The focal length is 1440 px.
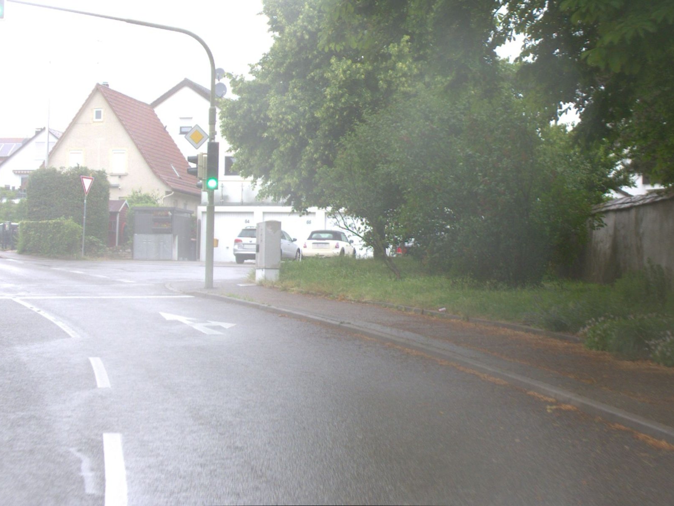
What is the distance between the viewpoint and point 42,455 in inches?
374

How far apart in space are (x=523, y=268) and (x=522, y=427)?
15.6 m

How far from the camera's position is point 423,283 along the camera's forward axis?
88.0ft

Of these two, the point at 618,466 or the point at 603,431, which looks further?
the point at 603,431

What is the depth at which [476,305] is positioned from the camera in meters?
22.0

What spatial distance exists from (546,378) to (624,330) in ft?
11.2

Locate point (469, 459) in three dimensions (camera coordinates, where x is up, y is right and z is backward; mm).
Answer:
(-1309, 848, -9236)

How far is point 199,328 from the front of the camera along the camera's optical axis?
1971 centimetres

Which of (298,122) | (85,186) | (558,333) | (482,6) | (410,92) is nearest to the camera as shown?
(558,333)

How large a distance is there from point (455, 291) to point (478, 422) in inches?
531

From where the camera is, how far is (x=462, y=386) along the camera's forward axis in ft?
43.6

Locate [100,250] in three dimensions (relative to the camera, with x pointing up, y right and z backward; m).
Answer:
(0.10, -9.17, -55.93)

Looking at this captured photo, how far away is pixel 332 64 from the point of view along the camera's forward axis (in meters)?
36.7

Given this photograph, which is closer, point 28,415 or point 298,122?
point 28,415

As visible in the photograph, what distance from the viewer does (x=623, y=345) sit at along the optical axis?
16.3m

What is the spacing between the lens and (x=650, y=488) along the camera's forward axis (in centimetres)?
842

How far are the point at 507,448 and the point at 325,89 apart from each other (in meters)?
27.0

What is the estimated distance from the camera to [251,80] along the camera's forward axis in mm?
38114

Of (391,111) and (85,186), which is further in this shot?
(85,186)

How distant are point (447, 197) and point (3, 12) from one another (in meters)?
11.4

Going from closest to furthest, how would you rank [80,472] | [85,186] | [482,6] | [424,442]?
1. [80,472]
2. [424,442]
3. [482,6]
4. [85,186]

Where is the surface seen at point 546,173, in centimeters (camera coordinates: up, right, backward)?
(147, 394, -2711)

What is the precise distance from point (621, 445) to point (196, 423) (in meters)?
3.16
